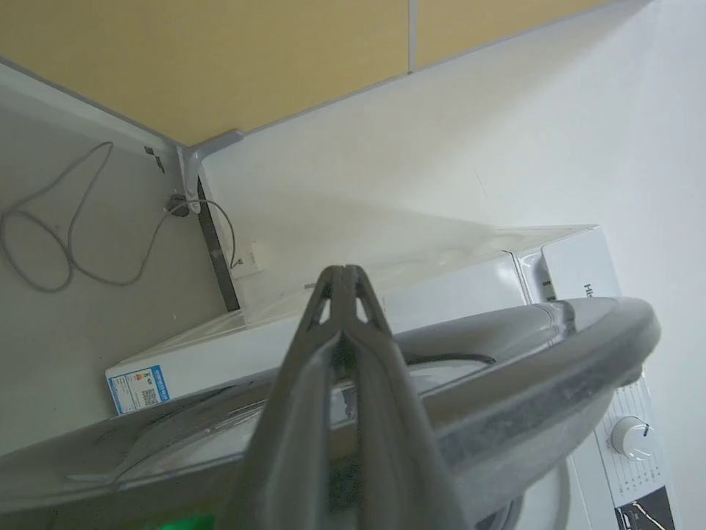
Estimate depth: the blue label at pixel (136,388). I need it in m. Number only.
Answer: 0.635
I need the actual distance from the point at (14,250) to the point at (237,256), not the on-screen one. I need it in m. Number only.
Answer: 0.634
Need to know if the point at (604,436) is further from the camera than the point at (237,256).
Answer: no
